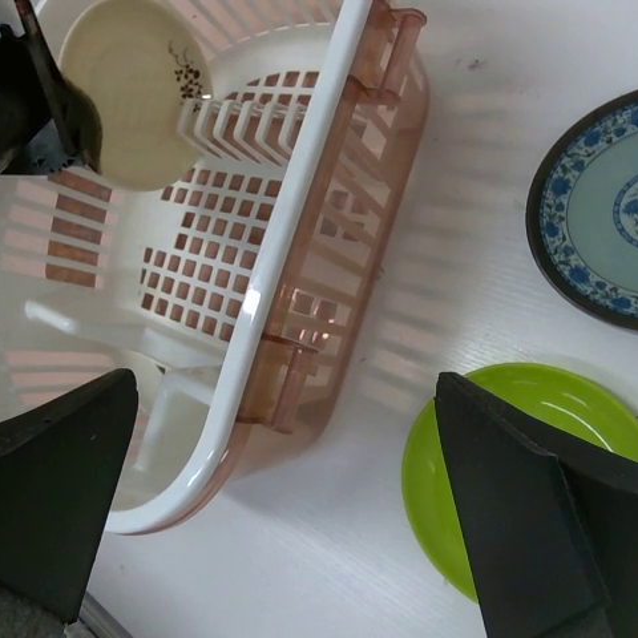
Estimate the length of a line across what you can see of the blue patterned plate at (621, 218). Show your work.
True size ≈ 14.2 cm
Opposite edges: (622, 97), (622, 324)
Apparent size = 324 - 97 = 227 px
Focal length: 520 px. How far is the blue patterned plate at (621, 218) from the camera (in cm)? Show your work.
Depth = focal length × true size / apparent size = 520 × 14.2 / 227 = 32.5 cm
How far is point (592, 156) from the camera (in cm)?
33.4
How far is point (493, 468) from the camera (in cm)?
10.3
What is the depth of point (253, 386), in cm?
25.5
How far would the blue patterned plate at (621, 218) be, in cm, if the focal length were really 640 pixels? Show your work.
Depth = focal length × true size / apparent size = 640 × 14.2 / 227 = 40.0 cm
